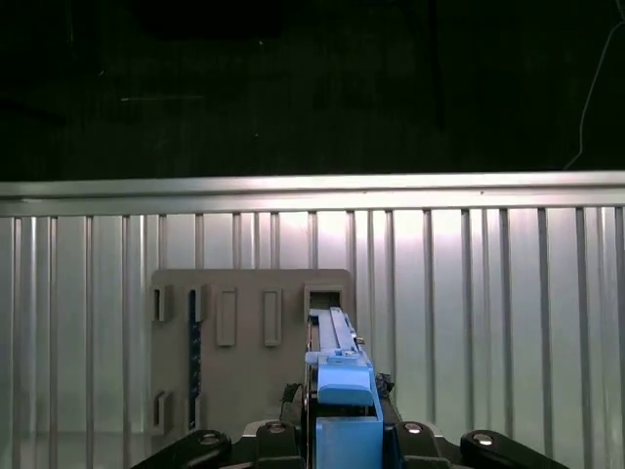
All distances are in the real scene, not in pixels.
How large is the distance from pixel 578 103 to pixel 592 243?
43.35 inches

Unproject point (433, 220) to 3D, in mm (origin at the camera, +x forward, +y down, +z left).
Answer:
(403, -20, -127)

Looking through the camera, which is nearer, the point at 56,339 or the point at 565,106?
the point at 56,339

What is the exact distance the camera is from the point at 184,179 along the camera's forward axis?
406 millimetres

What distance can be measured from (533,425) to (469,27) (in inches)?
48.65

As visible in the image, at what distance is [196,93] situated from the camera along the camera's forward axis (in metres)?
1.228

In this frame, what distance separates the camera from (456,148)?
121.9cm

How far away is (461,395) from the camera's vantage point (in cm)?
39.8

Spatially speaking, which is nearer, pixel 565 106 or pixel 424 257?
pixel 424 257

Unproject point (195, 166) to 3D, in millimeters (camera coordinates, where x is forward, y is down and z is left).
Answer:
(1227, -232, 366)

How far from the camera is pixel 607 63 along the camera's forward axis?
1.237m

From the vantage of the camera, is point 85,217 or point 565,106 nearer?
point 85,217

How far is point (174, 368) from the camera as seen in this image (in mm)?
395

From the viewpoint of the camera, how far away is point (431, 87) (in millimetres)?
1220

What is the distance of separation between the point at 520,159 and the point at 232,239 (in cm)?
113.8

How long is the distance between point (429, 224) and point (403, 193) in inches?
1.64

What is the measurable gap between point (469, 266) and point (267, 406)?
25.3 centimetres

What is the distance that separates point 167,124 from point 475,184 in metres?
1.085

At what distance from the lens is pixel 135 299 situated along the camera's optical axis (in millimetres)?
405

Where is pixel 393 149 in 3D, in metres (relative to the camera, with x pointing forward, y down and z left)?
(1.219, -0.283, -0.258)

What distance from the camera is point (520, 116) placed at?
1224 millimetres
